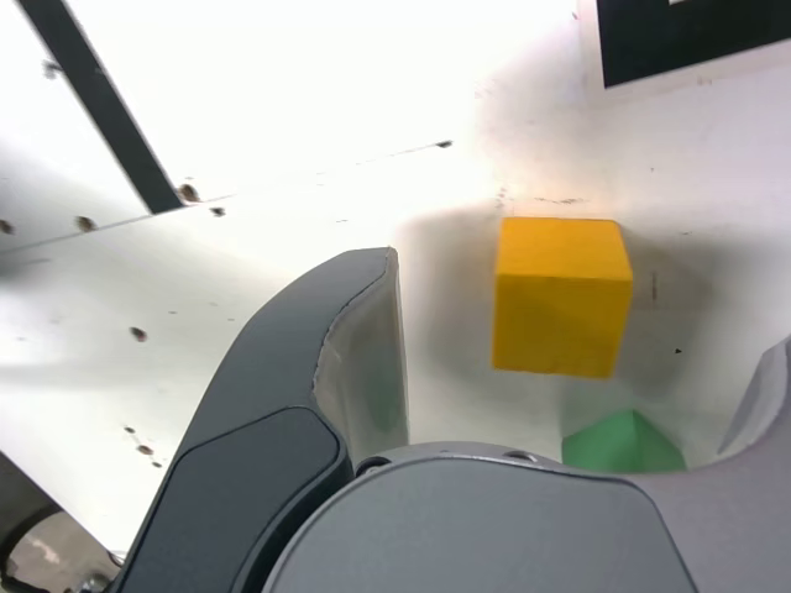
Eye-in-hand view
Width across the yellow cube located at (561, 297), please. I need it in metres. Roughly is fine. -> 0.04m
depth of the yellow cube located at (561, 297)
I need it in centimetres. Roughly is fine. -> 14cm
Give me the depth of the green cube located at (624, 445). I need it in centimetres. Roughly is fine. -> 21cm
